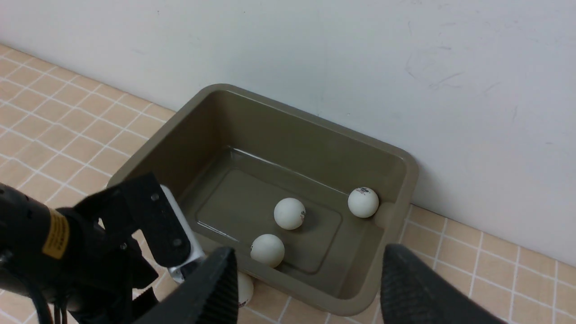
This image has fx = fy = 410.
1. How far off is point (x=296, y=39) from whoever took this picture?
Point (x=296, y=39) lies at roughly 0.466 meters from the camera.
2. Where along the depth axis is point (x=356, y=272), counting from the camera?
In this image, the depth of point (x=356, y=272) is roughly 0.462 meters.
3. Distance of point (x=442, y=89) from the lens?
The distance between the lens and point (x=442, y=89) is 0.433 meters.
